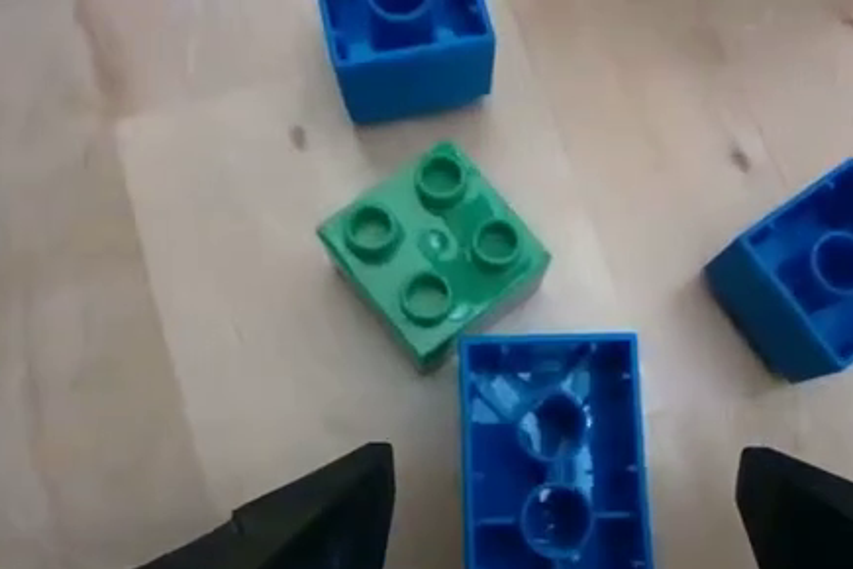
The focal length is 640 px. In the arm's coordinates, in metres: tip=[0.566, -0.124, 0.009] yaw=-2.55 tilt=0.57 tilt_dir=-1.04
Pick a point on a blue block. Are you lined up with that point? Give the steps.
Blue block: pixel (557, 518)
Going straight down, the gripper lands at: (574, 465)
Error right in the image ≈ -0.005 m
Error up in the image ≈ -0.009 m
Image right, in the arm's axes = (cos(yaw), sin(yaw)) = (cos(-2.55), sin(-2.55)) = (-0.830, -0.558)
Image up, in the arm's axes = (-sin(yaw), cos(yaw)) = (0.558, -0.830)
Move = error right × image right + error up × image up = -0.005 × (-0.830, -0.558) + (-0.009) × (0.558, -0.830) = (-0.001, 0.010) m
Target = tip + move = (0.566, -0.124) + (-0.001, 0.010) = (0.565, -0.114) m
Distance to move = √((-0.001)² + 0.010²) = 0.010 m
Lined up (within 0.02 m)? 0.010 < 0.02, so yes
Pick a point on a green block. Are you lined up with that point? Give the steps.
Green block: pixel (440, 256)
Going straight down, the gripper lands at: (574, 465)
Error right in the image ≈ -0.024 m
Error up in the image ≈ 0.034 m
Image right, in the arm's axes = (cos(yaw), sin(yaw)) = (cos(-2.55), sin(-2.55)) = (-0.830, -0.558)
Image up, in the arm's axes = (-sin(yaw), cos(yaw)) = (0.558, -0.830)
Move = error right × image right + error up × image up = -0.024 × (-0.830, -0.558) + 0.034 × (0.558, -0.830) = (0.039, -0.015) m
Target = tip + move = (0.566, -0.124) + (0.039, -0.015) = (0.605, -0.139) m
Distance to move = √(0.039² + (-0.015)²) = 0.042 m
Lined up (within 0.02 m)? 0.042 ≥ 0.02, so no
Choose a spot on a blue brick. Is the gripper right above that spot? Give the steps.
Blue brick: pixel (408, 46)
Going straight down, the gripper lands at: (574, 465)
Error right in the image ≈ -0.031 m
Error up in the image ≈ 0.076 m
Image right, in the arm's axes = (cos(yaw), sin(yaw)) = (cos(-2.55), sin(-2.55)) = (-0.830, -0.558)
Image up, in the arm's axes = (-sin(yaw), cos(yaw)) = (0.558, -0.830)
Move = error right × image right + error up × image up = -0.031 × (-0.830, -0.558) + 0.076 × (0.558, -0.830) = (0.068, -0.046) m
Target = tip + move = (0.566, -0.124) + (0.068, -0.046) = (0.634, -0.170) m
Distance to move = √(0.068² + (-0.046)²) = 0.082 m
Lined up (within 0.02 m)? 0.082 ≥ 0.02, so no
